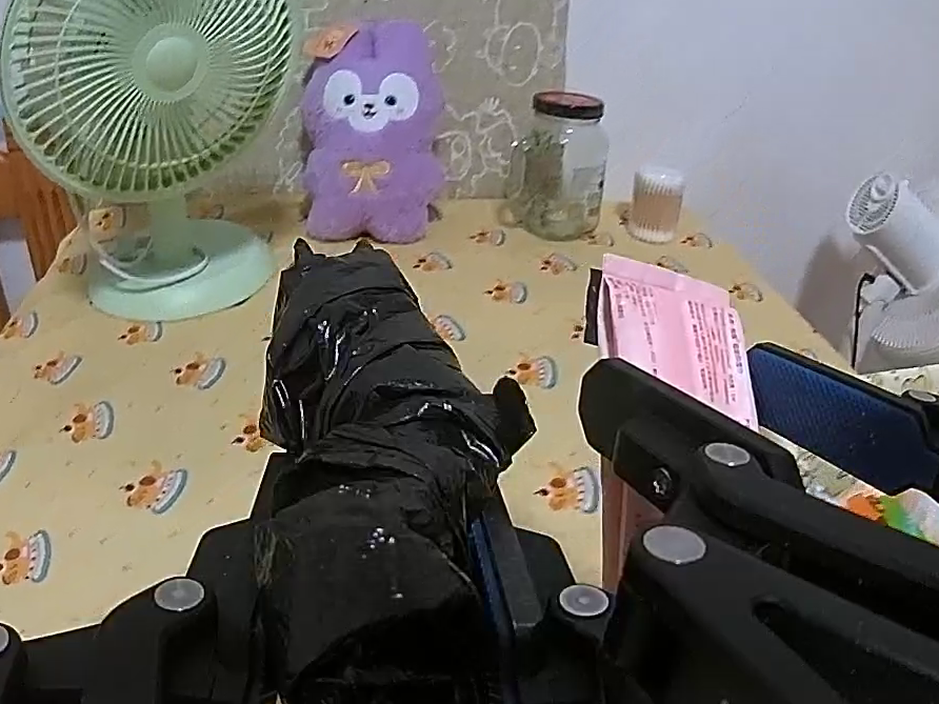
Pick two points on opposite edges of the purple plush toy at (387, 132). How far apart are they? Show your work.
Physical span: about 12.6 cm
Edge pixels: (307, 132), (436, 132)
Span in the image = 436 - 307 = 129 px
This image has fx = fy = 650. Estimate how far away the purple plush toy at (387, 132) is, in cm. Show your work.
Depth = focal length * physical span / span in the image = 650 * 12.6 / 129 = 63.5 cm
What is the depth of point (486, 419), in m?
0.10
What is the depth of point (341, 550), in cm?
7.2
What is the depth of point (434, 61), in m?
0.66
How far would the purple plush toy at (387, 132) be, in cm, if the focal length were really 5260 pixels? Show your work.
Depth = focal length * physical span / span in the image = 5260 * 12.6 / 129 = 513.8 cm
